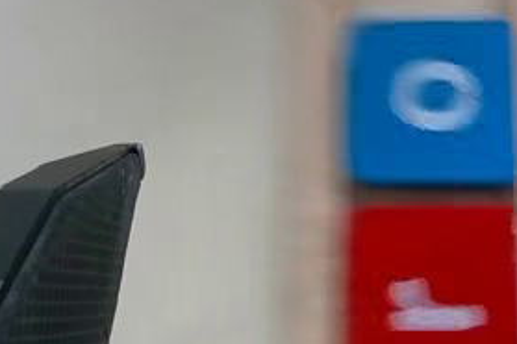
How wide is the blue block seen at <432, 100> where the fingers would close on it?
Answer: About 3.1cm
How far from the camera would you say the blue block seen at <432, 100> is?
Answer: About 13.6cm
